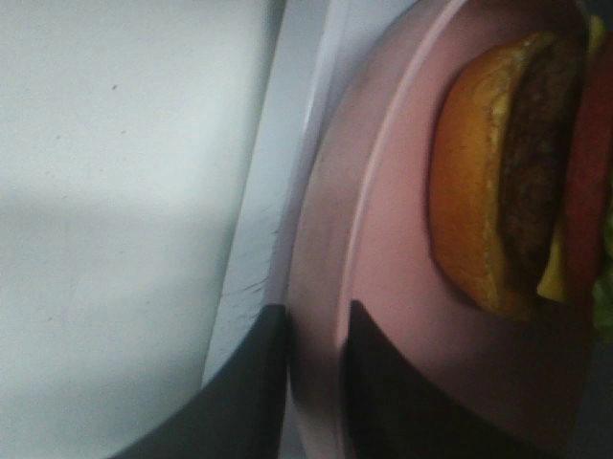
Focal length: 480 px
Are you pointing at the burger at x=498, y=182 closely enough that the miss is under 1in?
no

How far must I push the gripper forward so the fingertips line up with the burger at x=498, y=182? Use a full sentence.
For the fingertips to be even with the burger at x=498, y=182, the arm must advance 1.4in.

